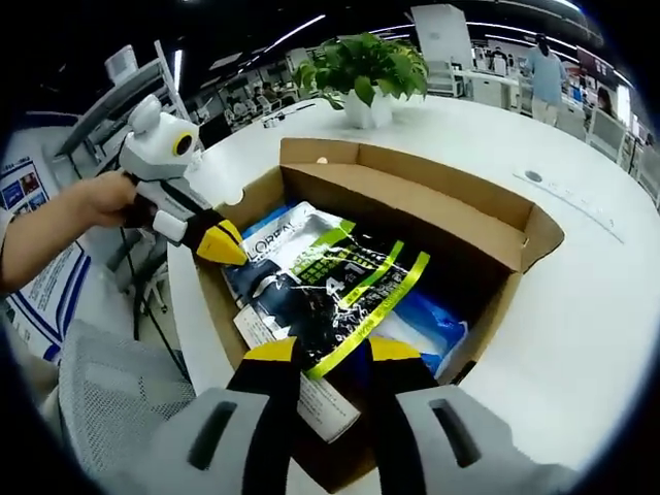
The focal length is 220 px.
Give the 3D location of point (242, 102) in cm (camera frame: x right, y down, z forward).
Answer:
(-259.0, -416.0, 502.8)

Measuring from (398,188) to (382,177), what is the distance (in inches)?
2.05

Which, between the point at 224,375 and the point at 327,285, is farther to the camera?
the point at 224,375

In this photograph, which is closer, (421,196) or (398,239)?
(398,239)

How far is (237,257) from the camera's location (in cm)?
18.8

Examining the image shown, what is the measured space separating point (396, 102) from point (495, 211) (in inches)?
30.58

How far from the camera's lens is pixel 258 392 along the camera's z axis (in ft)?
0.199

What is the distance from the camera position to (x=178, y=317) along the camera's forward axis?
25.7 centimetres

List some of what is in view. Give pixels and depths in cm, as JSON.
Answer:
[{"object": "green potted plant", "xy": [363, 70], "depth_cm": 40.0}]

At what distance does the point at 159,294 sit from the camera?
141.3 centimetres

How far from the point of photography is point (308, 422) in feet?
0.303

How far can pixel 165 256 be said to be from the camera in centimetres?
172.4

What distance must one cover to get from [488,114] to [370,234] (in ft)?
2.425

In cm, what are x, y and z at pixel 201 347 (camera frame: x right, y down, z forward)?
(-16.1, 12.8, 21.4)

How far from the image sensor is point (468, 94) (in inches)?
84.01

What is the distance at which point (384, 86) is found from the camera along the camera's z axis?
402mm

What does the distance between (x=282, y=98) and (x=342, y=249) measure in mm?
5619

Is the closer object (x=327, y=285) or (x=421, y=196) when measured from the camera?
(x=327, y=285)
